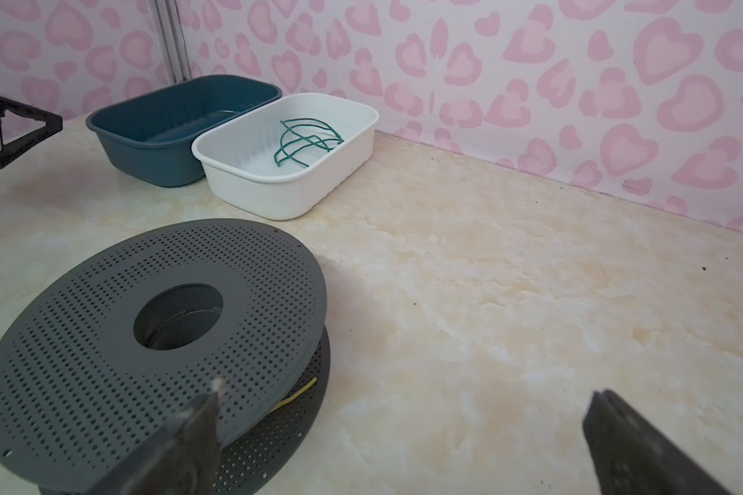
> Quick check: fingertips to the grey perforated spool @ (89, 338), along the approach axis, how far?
11.7 cm
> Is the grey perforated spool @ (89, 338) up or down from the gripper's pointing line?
Down
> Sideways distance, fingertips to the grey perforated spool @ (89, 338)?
Left 19.6 cm
